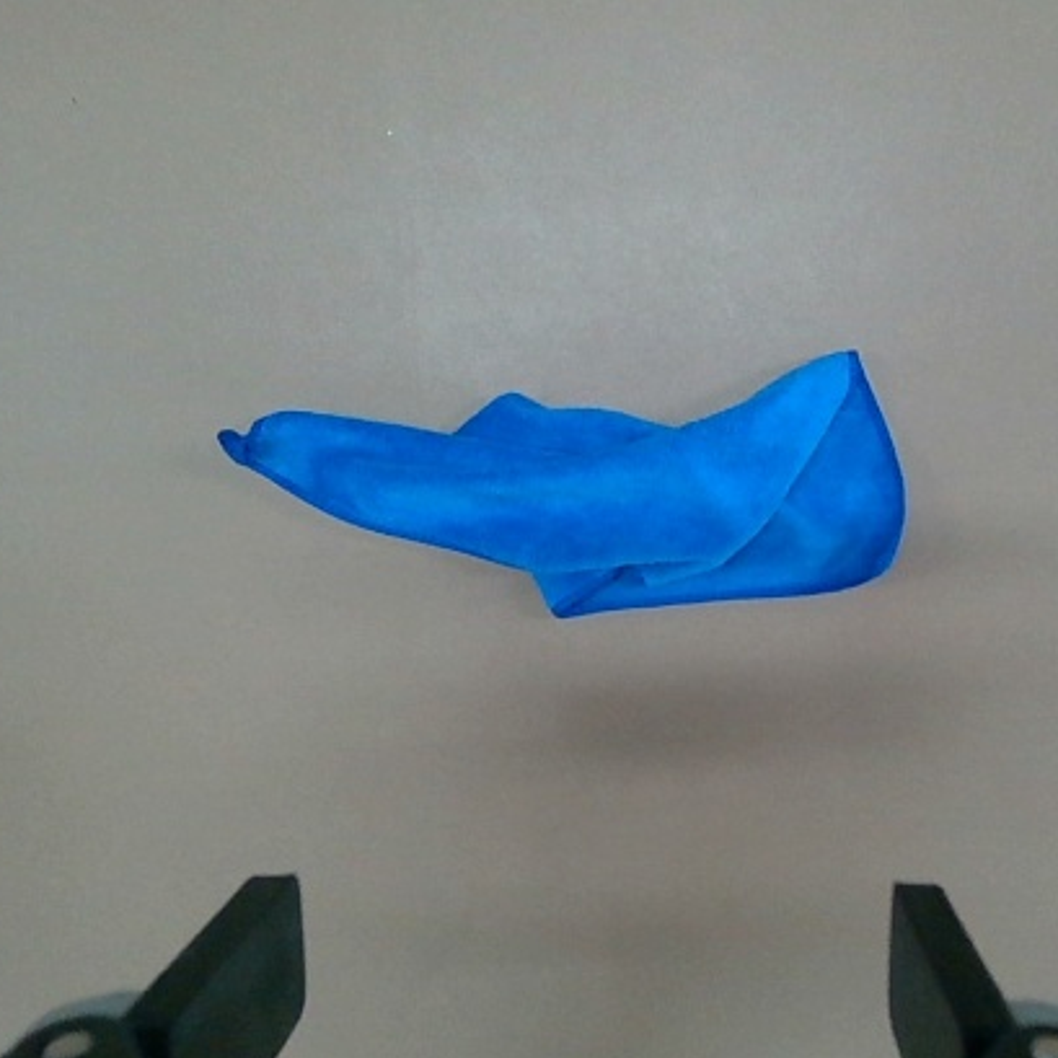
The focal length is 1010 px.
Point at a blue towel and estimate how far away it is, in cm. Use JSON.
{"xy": [759, 497], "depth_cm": 50.1}
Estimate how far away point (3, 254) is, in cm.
50.8
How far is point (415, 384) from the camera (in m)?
0.522
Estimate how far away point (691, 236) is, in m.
0.511
